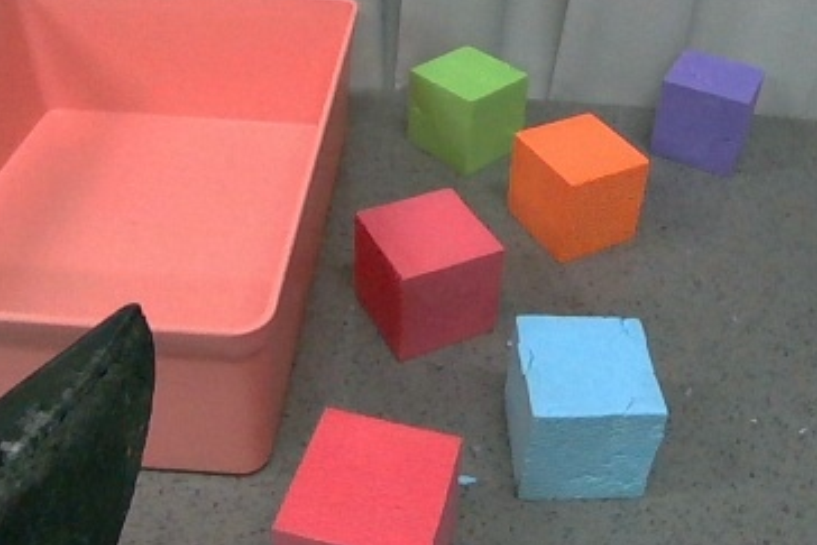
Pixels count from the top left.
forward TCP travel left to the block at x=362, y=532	14.1cm
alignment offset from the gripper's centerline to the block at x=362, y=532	left 3.8cm; down 21.1cm
